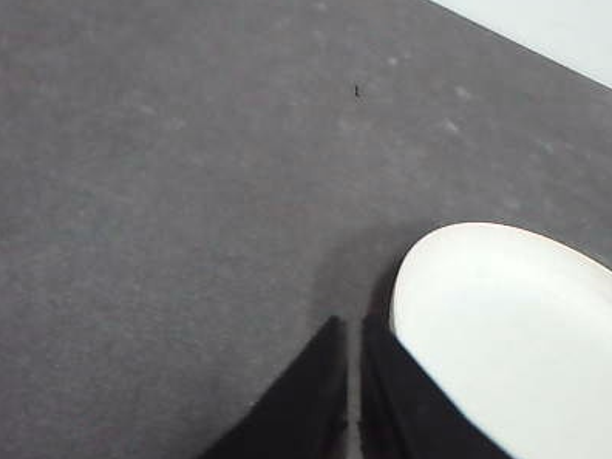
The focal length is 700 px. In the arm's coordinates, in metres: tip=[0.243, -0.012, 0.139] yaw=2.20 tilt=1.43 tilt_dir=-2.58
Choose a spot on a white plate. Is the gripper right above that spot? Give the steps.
White plate: at (554, 356)
Going straight down, the gripper lands: below the picture
Gap right in the picture ≈ 0.160 m
Gap up in the picture ≈ 0.166 m
Picture right, in the arm's axes = (cos(yaw), sin(yaw)) = (cos(2.20), sin(2.20)) = (-0.589, 0.808)
Picture up, in the arm's axes = (-sin(yaw), cos(yaw)) = (-0.808, -0.589)
Move = gap right × picture right + gap up × picture up = 0.160 × (-0.589, 0.808) + 0.166 × (-0.808, -0.589) = (-0.228, 0.032) m
New position = tip + move = (0.243, -0.012) + (-0.228, 0.032) = (0.015, 0.020) m
Length of the move = √((-0.228)² + 0.032²) = 0.230 m
Lined up (within 0.02 m)? 0.230 ≥ 0.02, so no
